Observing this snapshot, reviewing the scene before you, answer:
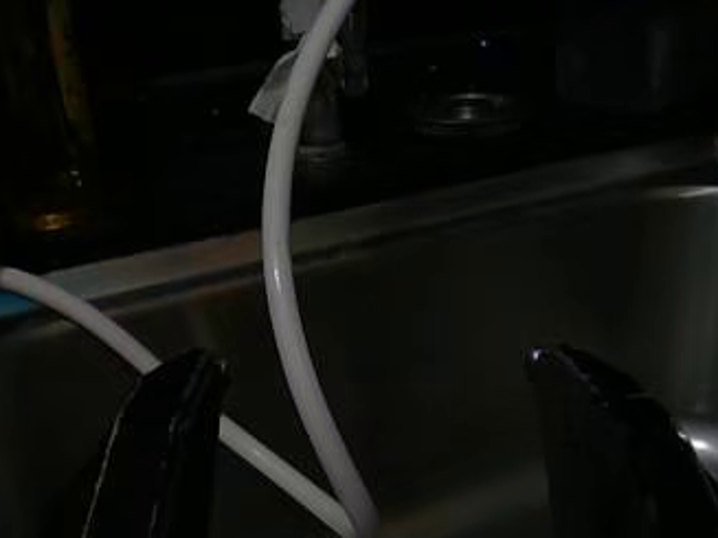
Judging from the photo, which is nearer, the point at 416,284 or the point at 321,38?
the point at 321,38

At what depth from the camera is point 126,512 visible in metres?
0.074

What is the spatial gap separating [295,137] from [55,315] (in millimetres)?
155

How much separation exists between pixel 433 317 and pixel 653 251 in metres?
0.144

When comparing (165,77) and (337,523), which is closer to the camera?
(337,523)

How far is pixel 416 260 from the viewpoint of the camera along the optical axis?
471mm

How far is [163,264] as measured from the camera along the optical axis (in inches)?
17.08

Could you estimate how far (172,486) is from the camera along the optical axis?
7.8cm

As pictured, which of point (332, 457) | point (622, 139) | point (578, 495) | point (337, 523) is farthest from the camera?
point (622, 139)

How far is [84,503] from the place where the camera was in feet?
0.253

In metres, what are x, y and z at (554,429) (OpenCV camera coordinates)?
(0.023, 0.019, 0.105)

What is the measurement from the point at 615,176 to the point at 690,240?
5.8 cm

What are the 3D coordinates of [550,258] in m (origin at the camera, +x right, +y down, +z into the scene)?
(0.106, -0.006, 0.504)

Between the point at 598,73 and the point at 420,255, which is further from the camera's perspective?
the point at 598,73

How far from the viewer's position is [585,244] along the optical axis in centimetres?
51.2

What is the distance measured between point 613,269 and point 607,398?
1.479ft

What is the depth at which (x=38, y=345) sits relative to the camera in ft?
1.326

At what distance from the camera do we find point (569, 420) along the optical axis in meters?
0.099

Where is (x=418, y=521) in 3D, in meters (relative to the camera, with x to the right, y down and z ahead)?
(0.034, 0.146, 0.517)

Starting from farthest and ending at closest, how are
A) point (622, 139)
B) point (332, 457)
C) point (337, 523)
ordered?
point (622, 139)
point (337, 523)
point (332, 457)

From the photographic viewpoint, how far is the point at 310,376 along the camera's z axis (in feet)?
1.033

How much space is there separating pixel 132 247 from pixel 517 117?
25.1 centimetres
